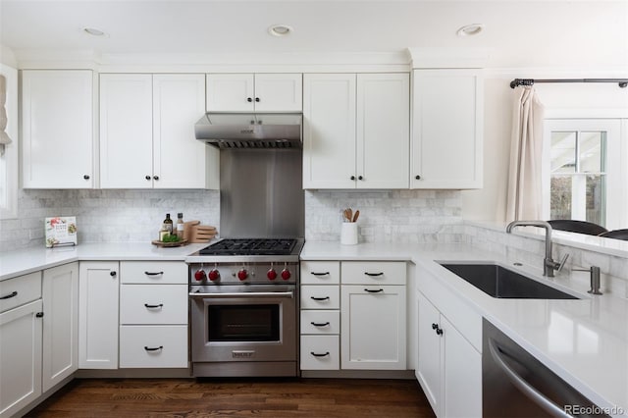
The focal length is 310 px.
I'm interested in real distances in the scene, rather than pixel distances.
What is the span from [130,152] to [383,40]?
211cm

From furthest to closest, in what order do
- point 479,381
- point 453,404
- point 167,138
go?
point 167,138
point 453,404
point 479,381

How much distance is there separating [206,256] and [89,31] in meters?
1.71

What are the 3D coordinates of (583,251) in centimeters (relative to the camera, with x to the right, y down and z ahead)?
(123, 20, 140)

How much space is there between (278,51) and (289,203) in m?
1.23

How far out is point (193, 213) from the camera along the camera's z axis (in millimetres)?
2760

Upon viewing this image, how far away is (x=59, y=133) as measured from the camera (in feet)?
7.79

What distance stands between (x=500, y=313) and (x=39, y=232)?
129 inches

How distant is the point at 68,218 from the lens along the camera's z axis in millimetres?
2484

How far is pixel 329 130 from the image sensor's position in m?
2.41

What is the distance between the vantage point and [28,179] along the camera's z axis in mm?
2371

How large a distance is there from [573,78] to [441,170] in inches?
62.3

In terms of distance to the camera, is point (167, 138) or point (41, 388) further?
point (167, 138)

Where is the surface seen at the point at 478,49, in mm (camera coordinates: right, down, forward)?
(1224, -1187, 2281)

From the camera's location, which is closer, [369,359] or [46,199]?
[369,359]

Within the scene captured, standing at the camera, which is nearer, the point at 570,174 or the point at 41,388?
the point at 41,388

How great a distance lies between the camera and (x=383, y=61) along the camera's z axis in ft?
7.80

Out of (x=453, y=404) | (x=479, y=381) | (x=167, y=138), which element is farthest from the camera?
(x=167, y=138)

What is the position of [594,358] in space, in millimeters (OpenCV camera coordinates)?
(699, 373, 765)

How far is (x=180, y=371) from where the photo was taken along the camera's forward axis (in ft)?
7.22

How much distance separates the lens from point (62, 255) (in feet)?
6.91

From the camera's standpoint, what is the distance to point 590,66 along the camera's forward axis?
8.65ft

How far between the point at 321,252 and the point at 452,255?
91 cm
